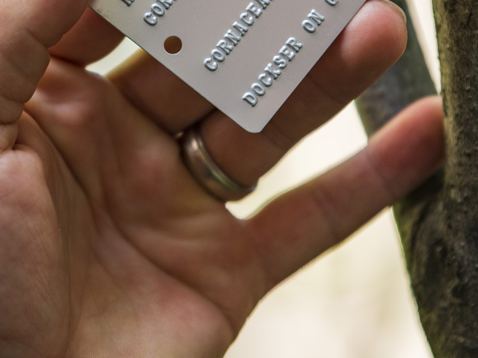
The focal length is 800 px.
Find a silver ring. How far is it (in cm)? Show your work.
Location: (210, 168)
Edges: (182, 134), (237, 200)
Apparent span = sqrt((237 - 182)^2 + (200 - 134)^2) = 86 px
Real span ≈ 1.9 cm
Distance from the camera = focal length * real span / apparent span = 800 * 1.9 / 86 = 17.7 cm
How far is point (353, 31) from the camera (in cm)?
14.8
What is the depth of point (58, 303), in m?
0.152
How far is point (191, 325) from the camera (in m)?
0.171
